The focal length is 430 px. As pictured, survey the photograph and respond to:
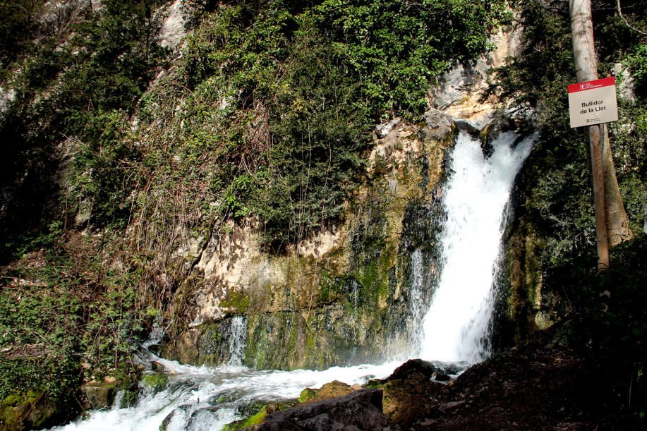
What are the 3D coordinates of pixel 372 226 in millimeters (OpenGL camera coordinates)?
(1086, -248, -9466)

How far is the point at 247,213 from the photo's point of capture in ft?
33.8

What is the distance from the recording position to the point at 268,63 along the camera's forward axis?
1215 cm

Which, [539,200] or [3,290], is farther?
[3,290]

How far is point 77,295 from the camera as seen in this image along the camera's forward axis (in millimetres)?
9511

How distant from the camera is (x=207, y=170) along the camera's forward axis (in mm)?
11040

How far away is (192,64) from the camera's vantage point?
518 inches

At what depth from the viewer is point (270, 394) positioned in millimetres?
7221

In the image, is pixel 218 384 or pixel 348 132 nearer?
pixel 218 384

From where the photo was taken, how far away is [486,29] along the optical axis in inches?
480

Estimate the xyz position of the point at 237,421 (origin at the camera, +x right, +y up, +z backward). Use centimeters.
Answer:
(-125, -300, -629)

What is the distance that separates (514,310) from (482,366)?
215cm

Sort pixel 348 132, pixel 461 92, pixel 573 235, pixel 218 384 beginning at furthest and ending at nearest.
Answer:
1. pixel 461 92
2. pixel 348 132
3. pixel 218 384
4. pixel 573 235

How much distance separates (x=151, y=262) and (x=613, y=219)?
9.23 metres

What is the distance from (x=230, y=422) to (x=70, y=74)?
12.1 m

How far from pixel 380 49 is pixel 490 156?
428 centimetres

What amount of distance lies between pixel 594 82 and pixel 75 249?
1127 centimetres

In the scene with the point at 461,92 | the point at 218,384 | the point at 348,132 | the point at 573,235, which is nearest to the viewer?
the point at 573,235

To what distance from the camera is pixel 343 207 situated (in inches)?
387

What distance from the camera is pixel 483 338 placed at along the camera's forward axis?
752 centimetres

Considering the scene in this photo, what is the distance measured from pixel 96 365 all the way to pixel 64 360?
0.60 metres

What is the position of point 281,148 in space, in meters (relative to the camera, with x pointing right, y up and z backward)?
(-0.97, 1.56, -10.11)

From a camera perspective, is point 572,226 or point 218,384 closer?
point 572,226
